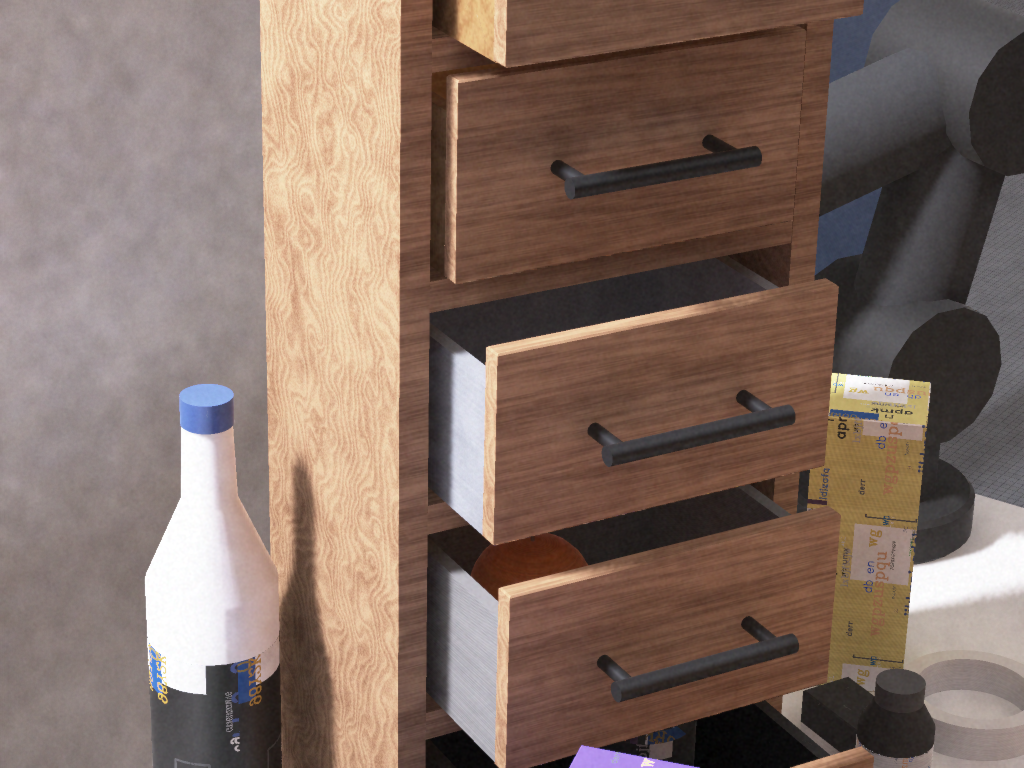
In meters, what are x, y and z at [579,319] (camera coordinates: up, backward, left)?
(0.038, -1.535, -0.040)

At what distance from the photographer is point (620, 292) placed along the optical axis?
1.543 meters

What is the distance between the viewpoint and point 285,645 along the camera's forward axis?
1564 millimetres

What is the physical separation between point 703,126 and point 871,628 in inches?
19.36

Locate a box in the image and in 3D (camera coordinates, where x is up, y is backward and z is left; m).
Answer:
(872, 517), at (-0.087, -1.698, -0.235)

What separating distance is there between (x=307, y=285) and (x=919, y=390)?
478 mm

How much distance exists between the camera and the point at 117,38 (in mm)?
1807

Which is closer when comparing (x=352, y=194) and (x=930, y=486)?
(x=352, y=194)

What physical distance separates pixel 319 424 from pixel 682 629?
232 millimetres

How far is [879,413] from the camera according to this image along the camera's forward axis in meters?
1.680

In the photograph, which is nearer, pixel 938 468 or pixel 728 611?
pixel 728 611

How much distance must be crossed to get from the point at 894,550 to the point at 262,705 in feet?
1.476

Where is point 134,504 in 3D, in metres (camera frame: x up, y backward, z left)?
(-0.090, -1.955, 0.283)

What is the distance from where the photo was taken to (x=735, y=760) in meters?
1.564

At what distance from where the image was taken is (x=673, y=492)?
1.390 meters

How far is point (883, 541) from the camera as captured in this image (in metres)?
1.704

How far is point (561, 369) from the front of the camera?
4.337ft

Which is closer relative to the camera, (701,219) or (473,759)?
(701,219)
